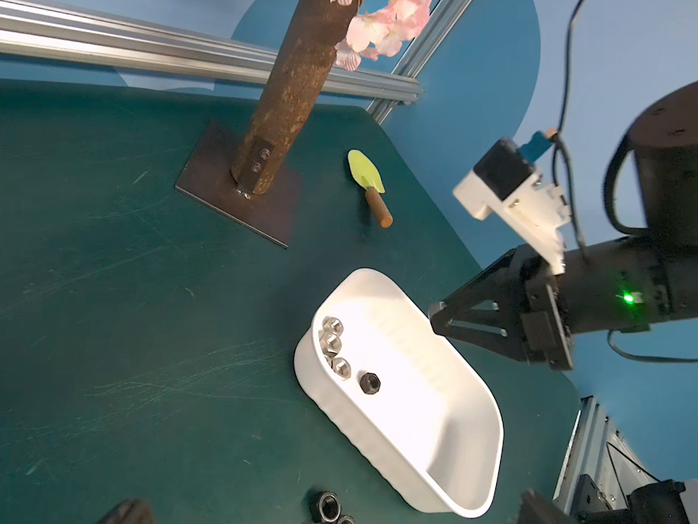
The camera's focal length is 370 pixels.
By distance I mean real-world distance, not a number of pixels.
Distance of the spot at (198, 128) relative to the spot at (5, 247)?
23.9 centimeters.

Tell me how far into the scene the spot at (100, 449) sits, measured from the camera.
24.1 centimeters.

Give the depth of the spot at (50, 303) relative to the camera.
26.8 centimeters.

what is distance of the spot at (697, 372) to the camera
60.3 centimeters.

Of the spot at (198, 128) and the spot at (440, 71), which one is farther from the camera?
The spot at (440, 71).

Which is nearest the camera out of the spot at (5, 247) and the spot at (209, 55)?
The spot at (5, 247).

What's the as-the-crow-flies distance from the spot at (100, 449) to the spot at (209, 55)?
38.5 centimeters.

